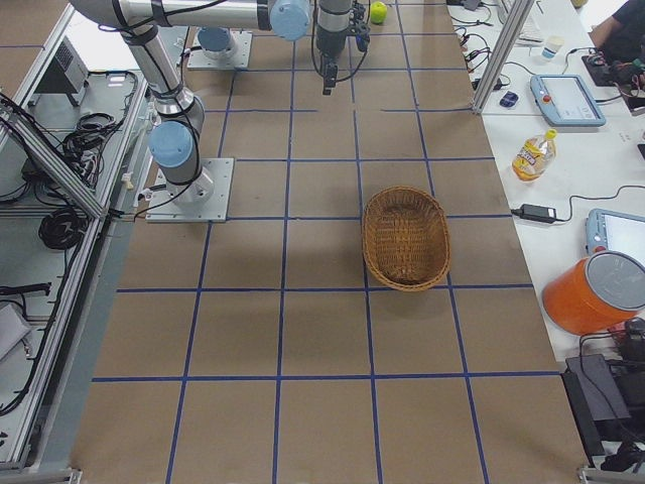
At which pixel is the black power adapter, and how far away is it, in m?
(537, 213), 1.253 m
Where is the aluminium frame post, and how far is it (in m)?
(516, 23), 1.106 m
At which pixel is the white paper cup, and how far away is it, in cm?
(555, 43), 164.1 cm
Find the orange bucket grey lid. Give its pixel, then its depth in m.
(600, 291), 0.917 m
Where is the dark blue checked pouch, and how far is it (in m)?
(510, 98), 1.522 m
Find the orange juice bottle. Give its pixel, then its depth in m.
(536, 155), 1.260 m
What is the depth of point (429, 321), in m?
1.016
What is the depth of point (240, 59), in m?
1.556
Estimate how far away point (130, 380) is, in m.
0.946
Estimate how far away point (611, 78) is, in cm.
159.0
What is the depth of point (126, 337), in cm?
100.1
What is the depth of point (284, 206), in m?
1.207
